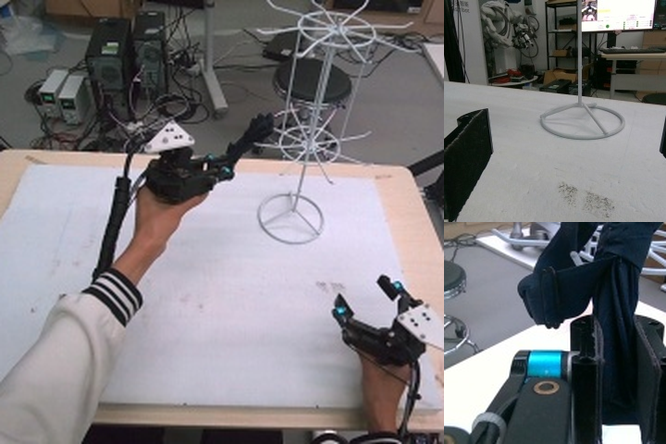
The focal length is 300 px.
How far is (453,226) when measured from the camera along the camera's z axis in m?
2.640

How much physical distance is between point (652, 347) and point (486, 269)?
2259mm

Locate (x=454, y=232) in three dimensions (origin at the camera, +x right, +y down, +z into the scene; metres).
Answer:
(-0.858, -0.868, 2.672)

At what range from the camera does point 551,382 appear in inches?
2.82

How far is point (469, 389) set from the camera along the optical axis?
0.401 metres

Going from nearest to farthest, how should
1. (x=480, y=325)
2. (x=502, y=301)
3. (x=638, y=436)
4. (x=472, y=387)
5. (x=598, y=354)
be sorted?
(x=598, y=354)
(x=638, y=436)
(x=472, y=387)
(x=480, y=325)
(x=502, y=301)

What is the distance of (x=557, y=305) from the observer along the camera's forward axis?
0.327 feet

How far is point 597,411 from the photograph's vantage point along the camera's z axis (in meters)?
0.081

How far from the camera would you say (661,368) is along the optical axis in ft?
0.241

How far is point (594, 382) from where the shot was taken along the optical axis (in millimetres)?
80

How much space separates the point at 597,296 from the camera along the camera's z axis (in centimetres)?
9.2

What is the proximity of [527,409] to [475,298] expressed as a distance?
6.205ft

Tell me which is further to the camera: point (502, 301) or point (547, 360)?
point (502, 301)

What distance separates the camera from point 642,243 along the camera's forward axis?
0.280 feet

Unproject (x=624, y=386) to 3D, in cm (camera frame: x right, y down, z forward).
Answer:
(2.2, 1.7, 9.3)

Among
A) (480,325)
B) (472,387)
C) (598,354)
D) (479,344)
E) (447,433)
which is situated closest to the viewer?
(447,433)

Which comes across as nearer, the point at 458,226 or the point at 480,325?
the point at 480,325

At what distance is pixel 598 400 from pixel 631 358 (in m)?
0.018

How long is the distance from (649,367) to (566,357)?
0.023 m

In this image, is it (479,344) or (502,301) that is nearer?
(479,344)

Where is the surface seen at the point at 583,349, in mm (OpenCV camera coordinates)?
(8, 4, 84)

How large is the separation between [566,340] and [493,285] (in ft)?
5.391

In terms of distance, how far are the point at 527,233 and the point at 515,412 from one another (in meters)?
2.859
